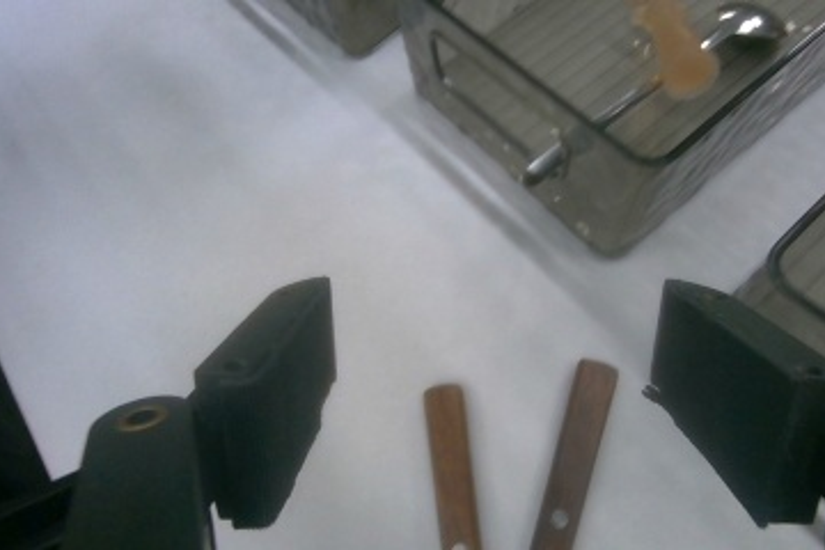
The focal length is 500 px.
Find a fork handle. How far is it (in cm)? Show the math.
Position in the image: (571, 450)
Endpoints: (556, 453), (594, 463)
Size in pixels = √((594 - 556)² + (463 - 453)²) = 39 px
True size ≈ 1.4 cm
Depth = focal length · true size / size in pixels = 500 · 1.4 / 39 = 17.9 cm
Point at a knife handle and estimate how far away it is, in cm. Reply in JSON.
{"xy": [452, 466], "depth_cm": 19.0}
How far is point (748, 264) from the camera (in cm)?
21.9
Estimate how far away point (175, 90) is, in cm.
30.0
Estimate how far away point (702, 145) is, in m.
0.169
